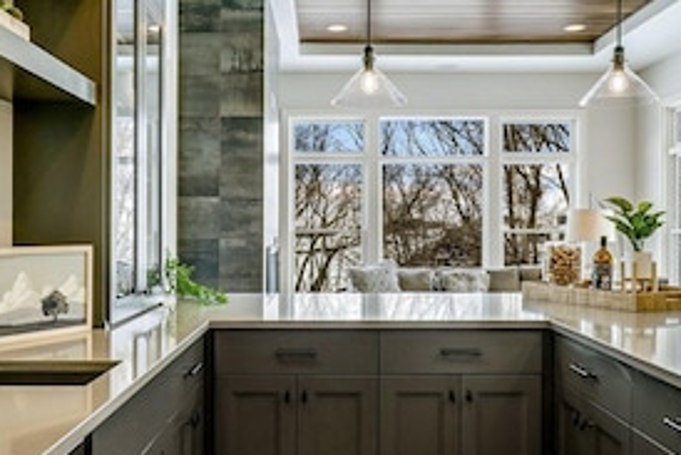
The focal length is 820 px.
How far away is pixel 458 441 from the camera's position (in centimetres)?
300

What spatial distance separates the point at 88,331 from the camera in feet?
8.05

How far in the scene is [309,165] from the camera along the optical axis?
8362mm

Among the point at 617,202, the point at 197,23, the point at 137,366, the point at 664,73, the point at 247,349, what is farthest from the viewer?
the point at 664,73

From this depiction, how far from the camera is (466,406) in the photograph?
3.00 meters

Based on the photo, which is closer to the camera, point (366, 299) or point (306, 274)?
point (366, 299)

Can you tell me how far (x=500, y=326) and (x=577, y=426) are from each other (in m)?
0.45

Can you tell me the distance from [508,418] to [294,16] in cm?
416

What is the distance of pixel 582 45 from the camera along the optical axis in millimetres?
7676

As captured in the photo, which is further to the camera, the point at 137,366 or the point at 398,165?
the point at 398,165

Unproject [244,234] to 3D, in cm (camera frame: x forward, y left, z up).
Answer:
(532, 62, -5)

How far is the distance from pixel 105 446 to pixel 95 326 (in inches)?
40.9

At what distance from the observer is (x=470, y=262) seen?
8448 mm

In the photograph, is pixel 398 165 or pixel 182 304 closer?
pixel 182 304

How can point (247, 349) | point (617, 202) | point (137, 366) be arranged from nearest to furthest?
point (137, 366) → point (247, 349) → point (617, 202)

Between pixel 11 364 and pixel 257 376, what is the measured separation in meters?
1.15

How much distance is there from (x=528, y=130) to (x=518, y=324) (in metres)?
5.79

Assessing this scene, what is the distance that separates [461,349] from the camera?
3.00m

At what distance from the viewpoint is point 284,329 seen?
299 centimetres

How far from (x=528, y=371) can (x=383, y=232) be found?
213 inches

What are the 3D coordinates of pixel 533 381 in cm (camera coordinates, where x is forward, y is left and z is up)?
(301, -70, -56)

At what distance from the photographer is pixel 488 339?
300cm

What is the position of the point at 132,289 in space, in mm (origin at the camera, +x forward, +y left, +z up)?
(2991, 761, -227)
